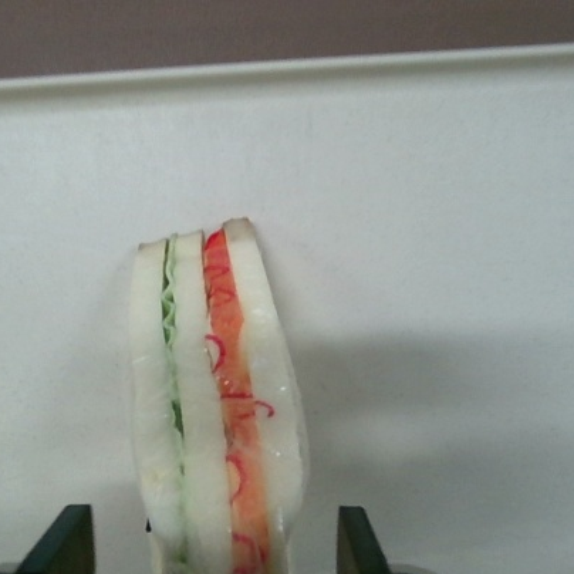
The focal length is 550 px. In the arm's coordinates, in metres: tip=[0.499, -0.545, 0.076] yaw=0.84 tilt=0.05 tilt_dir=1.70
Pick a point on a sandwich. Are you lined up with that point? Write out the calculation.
Sandwich: at (215, 455)
Spot straight below the gripper: (218, 524)
Gap right in the image: about -0.001 m
Gap up in the image: about 0.023 m
Image right, in the arm's axes = (cos(yaw), sin(yaw)) = (cos(0.84), sin(0.84)) = (0.667, 0.745)
Image up, in the arm's axes = (-sin(yaw), cos(yaw)) = (-0.745, 0.667)
Move = gap right * image right + gap up * image up = -0.001 * (0.667, 0.745) + 0.023 * (-0.745, 0.667) = (-0.018, 0.015) m
New position = tip + move = (0.499, -0.545) + (-0.018, 0.015) = (0.481, -0.530) m
Length of the move = sqrt((-0.018)^2 + 0.015^2) = 0.023 m
Lined up (within 0.02 m)? 0.023 >= 0.02, so no
